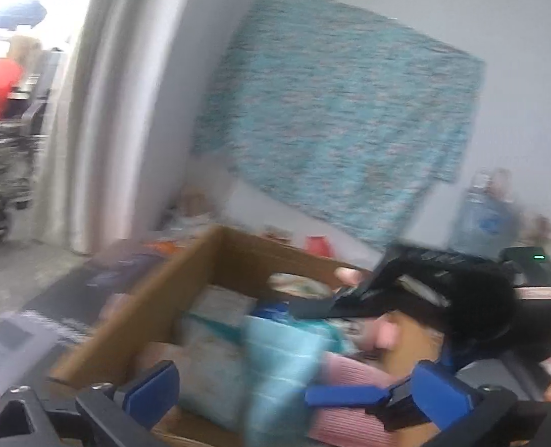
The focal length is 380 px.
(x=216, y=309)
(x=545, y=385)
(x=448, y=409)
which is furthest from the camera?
(x=216, y=309)

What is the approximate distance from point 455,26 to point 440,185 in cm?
93.3

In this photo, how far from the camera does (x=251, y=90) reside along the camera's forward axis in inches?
79.73

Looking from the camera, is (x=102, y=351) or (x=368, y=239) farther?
(x=368, y=239)

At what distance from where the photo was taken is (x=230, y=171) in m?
2.131

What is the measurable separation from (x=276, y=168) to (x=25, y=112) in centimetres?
142.9

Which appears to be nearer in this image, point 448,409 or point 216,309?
point 448,409

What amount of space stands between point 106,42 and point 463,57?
177.6 cm

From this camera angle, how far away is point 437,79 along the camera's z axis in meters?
1.806

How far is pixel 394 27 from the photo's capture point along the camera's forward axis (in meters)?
1.793

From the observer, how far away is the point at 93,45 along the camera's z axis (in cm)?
143.3

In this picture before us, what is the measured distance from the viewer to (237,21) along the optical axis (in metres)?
1.986

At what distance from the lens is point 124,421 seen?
7.4cm

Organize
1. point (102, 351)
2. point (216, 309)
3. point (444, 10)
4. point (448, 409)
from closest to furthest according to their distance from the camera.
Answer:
point (448, 409), point (102, 351), point (216, 309), point (444, 10)

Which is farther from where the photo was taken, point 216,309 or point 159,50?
point 159,50

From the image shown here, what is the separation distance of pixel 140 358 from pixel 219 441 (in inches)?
4.34

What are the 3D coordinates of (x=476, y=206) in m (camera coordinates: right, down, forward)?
(0.994, -0.116, 1.706)

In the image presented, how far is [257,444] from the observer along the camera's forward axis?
0.996 ft

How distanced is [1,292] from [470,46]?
2.492 m

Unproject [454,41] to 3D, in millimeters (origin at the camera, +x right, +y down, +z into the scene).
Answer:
(951, -1047, 1752)

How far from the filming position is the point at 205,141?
6.954 ft

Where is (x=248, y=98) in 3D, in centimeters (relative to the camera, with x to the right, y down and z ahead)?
(-15.5, -70.0, 203.3)

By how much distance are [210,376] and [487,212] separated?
1.736 meters
